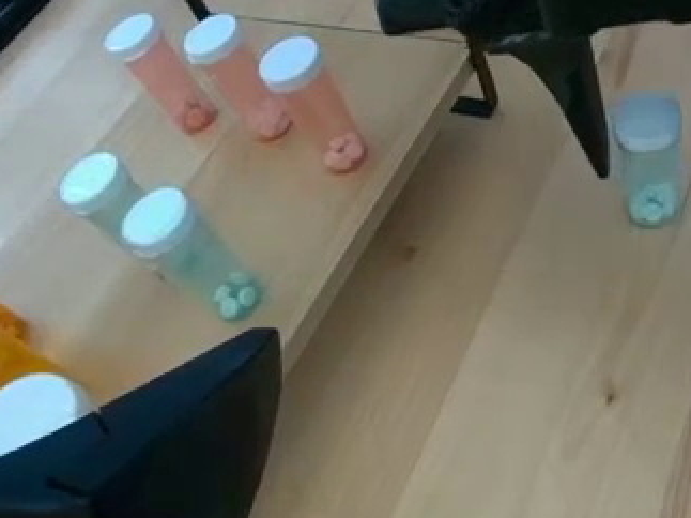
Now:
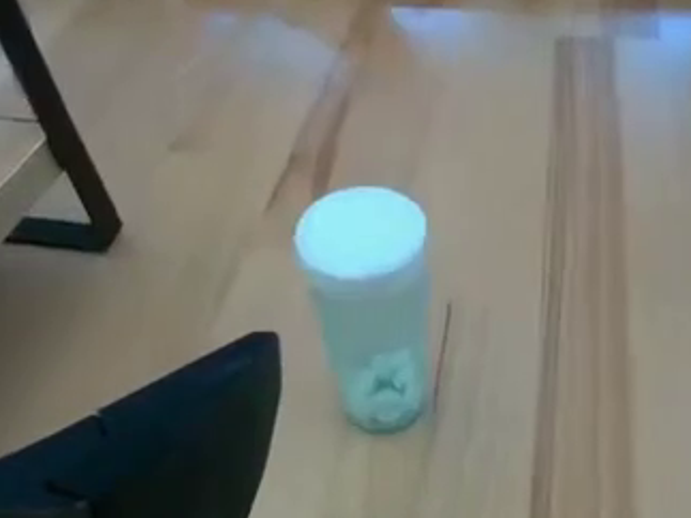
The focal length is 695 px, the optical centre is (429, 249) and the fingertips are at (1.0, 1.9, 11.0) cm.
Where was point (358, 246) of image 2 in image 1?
[641, 132]
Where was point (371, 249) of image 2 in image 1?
[648, 135]
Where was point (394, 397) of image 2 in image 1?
[657, 207]
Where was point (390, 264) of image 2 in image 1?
[658, 144]
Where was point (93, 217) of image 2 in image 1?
[485, 95]
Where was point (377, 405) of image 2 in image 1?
[646, 211]
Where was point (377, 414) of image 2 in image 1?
[646, 216]
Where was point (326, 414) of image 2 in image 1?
[616, 215]
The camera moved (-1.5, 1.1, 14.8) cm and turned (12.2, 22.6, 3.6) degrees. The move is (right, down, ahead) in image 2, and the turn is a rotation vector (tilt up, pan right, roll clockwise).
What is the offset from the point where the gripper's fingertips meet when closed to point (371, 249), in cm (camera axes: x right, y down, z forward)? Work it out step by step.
Same point in image 1: (648, 135)
Lens distortion: small, but the shift is too small to rely on once the turn is undone
Depth ≈ 13.6 cm
Right of the camera = (x - centre x) × depth / focal length = (371 - 429) × 13.6 / 695 = -1.1 cm
Down from the camera = (y - centre y) × depth / focal length = (249 - 249) × 13.6 / 695 = 0.0 cm
From the fingertips = (right, down, depth) - fingertips = (-1.1, 0.0, 13.6) - (1.0, 1.9, 11.0) = (-2.1, -1.9, 2.6) cm
Would closing now pinch that exact spot? no
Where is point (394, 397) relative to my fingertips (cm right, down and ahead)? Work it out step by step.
Same point in image 1: (657, 207)
Lens distortion: small
Corrected for the turn = (657, 207) rotated by (-12.2, -22.6, -3.6) degrees = (377, 351)
Parallax in y = 351 - 397 = -46 px
Pixels from centre = 351 - 249 = 102 px
Depth = (focal length × move down - pixels from centre × move ahead) / parallax = (695 × 1.1 - 102 × 14.8) / (-46) = (764.5 - 1509.6) / (-46) = -745.1 / (-46) = 16.2 cm
Right of the camera = (x - centre x) × depth / focal length = (394 - 429) × 16.2 / 695 = -0.8 cm
Down from the camera = (y - centre y) × depth / focal length = (397 - 249) × 16.2 / 695 = 3.4 cm
From the fingertips = (right, down, depth) - fingertips = (-0.8, 3.4, 16.2) - (1.0, 1.9, 11.0) = (-1.8, 1.5, 5.2) cm
Would closing now pinch that exact spot? no
